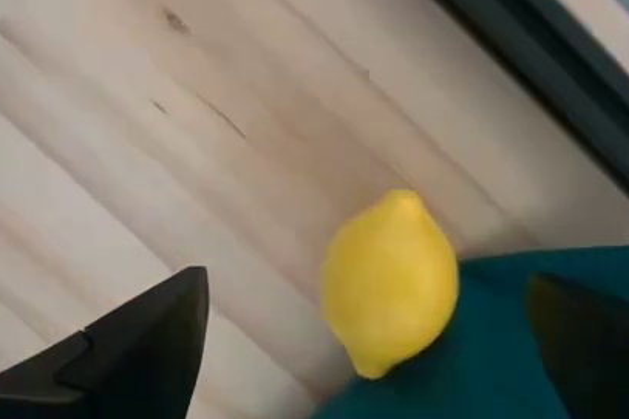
### Viewed in portrait after an anticlockwise quarter-turn, does the dark green cloth at pixel (462, 418) lie toward the top or bottom?
Options: top | bottom
top

### Is the part of the dark green cloth at pixel (462, 418) lost if only the left half of the frame is kept?
Options: yes | no
yes

